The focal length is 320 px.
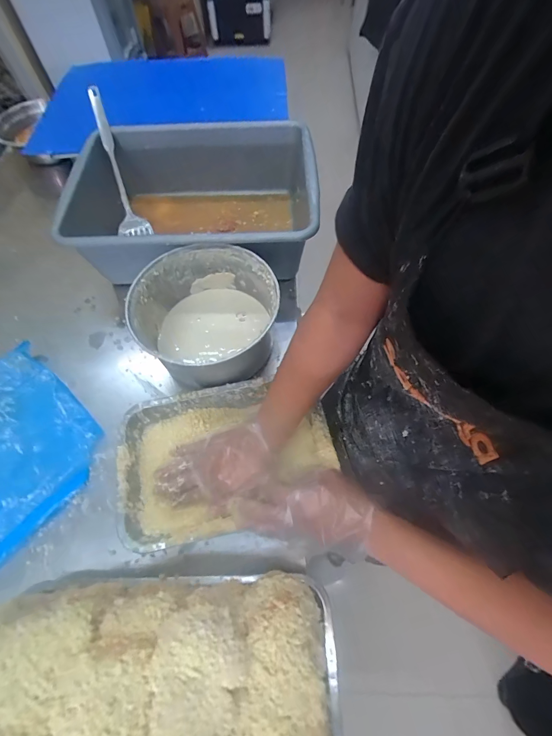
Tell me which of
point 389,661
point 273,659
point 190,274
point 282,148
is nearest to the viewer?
point 273,659

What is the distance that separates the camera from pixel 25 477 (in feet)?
1.587

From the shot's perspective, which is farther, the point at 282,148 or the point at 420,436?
the point at 282,148

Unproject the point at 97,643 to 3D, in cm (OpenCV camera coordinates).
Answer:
(-14.8, 23.0, 26.8)

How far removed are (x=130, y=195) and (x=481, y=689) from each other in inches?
68.00

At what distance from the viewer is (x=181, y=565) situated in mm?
435

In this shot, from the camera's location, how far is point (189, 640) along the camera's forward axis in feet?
0.856

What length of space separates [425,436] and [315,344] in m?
0.155

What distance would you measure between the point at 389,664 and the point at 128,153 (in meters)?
1.653

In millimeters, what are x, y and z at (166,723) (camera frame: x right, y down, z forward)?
(-79, 256, 231)

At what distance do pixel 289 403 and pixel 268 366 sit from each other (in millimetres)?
181

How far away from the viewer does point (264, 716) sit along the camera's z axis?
245 mm

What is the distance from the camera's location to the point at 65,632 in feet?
0.884

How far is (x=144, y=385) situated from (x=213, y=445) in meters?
0.202

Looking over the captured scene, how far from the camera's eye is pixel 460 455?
251 mm

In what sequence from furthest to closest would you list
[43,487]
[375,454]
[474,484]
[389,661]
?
[389,661] → [43,487] → [375,454] → [474,484]

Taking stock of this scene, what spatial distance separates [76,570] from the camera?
1.448 feet

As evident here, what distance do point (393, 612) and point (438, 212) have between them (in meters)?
1.430

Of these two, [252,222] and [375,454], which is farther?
[252,222]

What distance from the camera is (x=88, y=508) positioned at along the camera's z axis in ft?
1.578

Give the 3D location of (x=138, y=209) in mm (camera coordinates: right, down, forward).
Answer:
(-322, -372, 755)

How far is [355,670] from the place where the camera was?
1069mm

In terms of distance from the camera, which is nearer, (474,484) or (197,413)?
(474,484)
